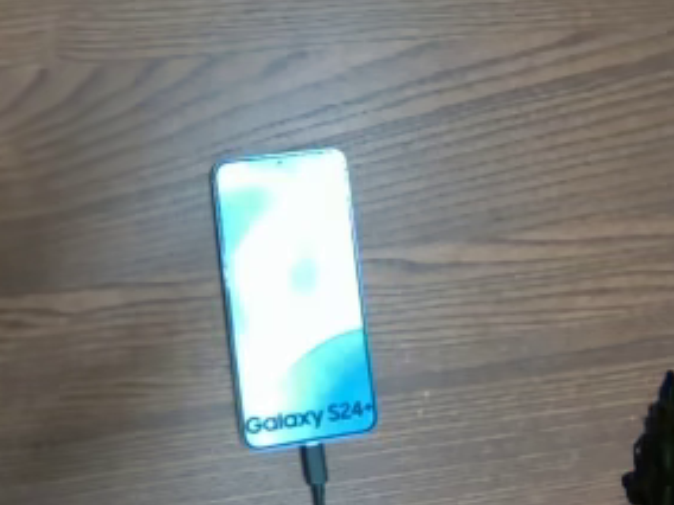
[request] Please tell me how long the phone is. I need it in millimeters. Reply in plain English.
[reply] I'd put the phone at 158mm.
[request] Does the phone stretch wider than 170mm?
[reply] no
[request] Estimate how far from the lens the phone is. I need it in millimeters. Reply in plain English.
[reply] Maybe 422mm.
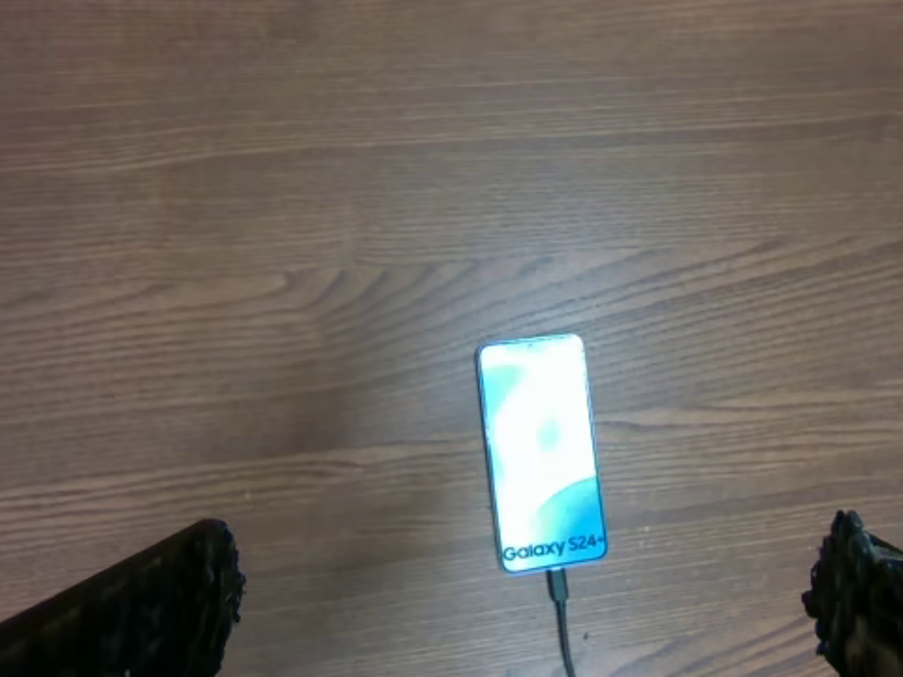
[request] Estimate how far from the lens the phone is. I need it in millimeters. Reply in plain English.
[reply] Maybe 427mm.
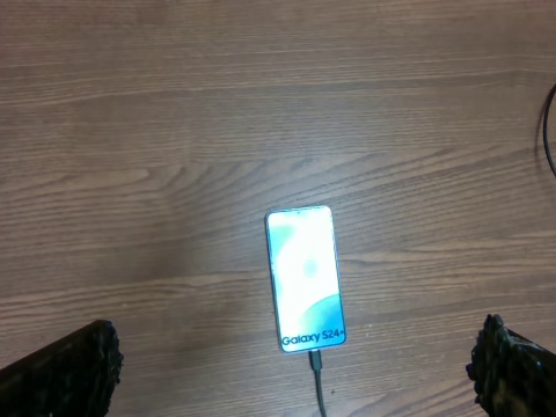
[request] Estimate how far from the lens the phone is. I need it in millimeters. Reply in plain English.
[reply] Maybe 428mm.
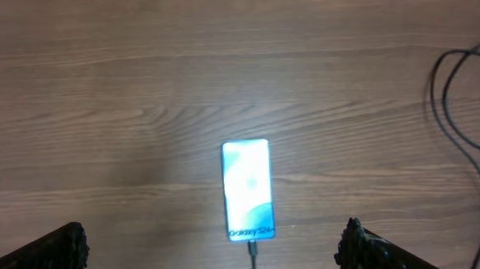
[request] Estimate how far from the lens the phone is. I need it in millimeters. Reply in plain English.
[reply] Maybe 435mm.
